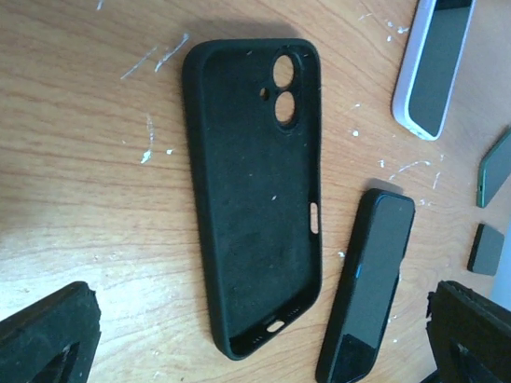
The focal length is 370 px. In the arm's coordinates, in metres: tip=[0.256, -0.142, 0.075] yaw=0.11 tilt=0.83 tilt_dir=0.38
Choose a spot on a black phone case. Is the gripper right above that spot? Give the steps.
Black phone case: at (254, 162)
Spot straight below the gripper: (137, 233)
Offset right in the image ≈ 0.058 m
Offset up in the image ≈ 0.020 m
Image right, in the arm's axes = (cos(yaw), sin(yaw)) = (cos(0.11), sin(0.11)) = (0.994, 0.110)
Image up, in the arm's axes = (-sin(yaw), cos(yaw)) = (-0.110, 0.994)
Move = offset right × image right + offset up × image up = 0.058 × (0.994, 0.110) + 0.020 × (-0.110, 0.994) = (0.055, 0.026) m
New position = tip + move = (0.256, -0.142) + (0.055, 0.026) = (0.311, -0.116) m
Length of the move = √(0.055² + 0.026²) = 0.061 m
Lined up (within 0.02 m)? 0.061 ≥ 0.02, so no
